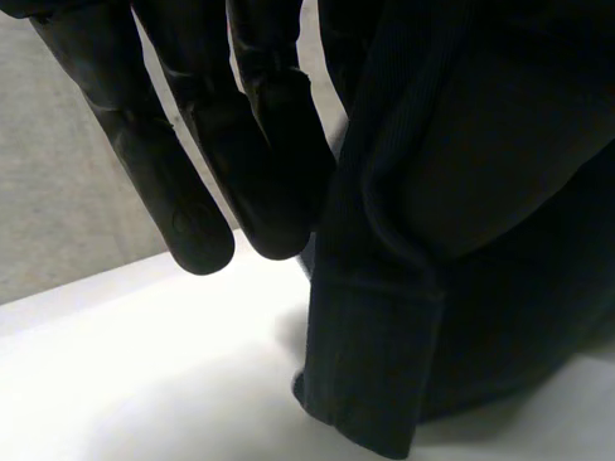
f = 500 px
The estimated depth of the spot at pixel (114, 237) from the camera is 59.8 cm.
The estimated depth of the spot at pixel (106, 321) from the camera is 37.1 cm.
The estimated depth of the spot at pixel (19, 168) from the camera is 54.9 cm.
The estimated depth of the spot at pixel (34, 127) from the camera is 55.3 cm.
